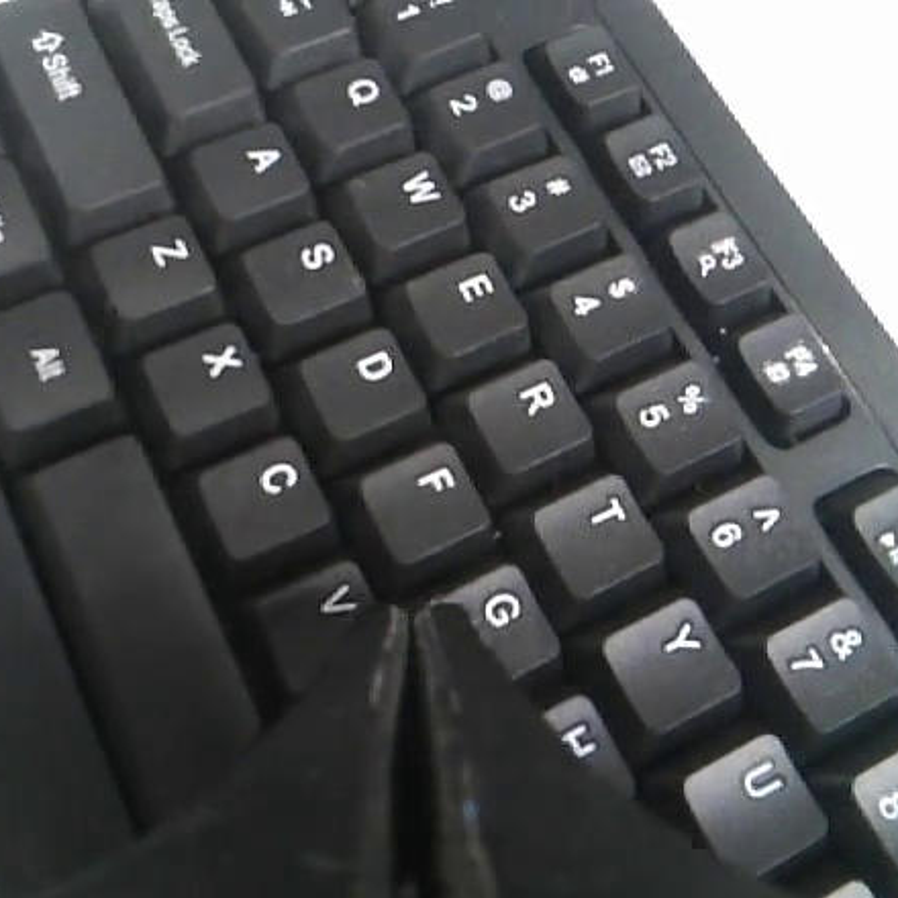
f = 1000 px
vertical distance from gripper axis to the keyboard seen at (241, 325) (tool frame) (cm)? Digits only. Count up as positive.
4.0

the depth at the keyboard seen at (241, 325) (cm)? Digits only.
14.4

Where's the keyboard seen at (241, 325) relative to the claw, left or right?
left

